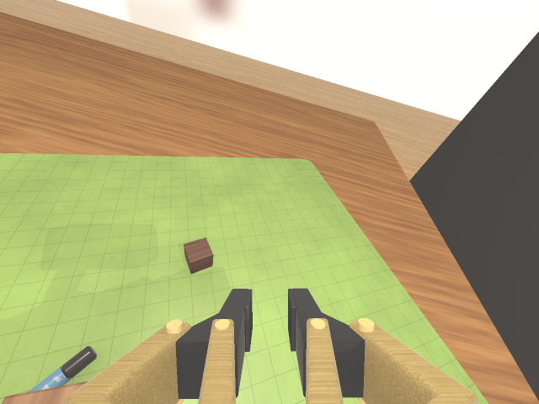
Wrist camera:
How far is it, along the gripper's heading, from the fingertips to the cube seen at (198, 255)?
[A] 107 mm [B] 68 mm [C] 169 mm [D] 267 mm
B

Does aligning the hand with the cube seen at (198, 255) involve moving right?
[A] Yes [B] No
B

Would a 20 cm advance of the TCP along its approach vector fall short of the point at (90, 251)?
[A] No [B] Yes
A

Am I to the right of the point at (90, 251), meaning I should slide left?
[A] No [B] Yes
B

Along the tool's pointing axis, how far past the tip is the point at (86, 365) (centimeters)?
1.8 cm

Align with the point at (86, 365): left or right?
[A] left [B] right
A

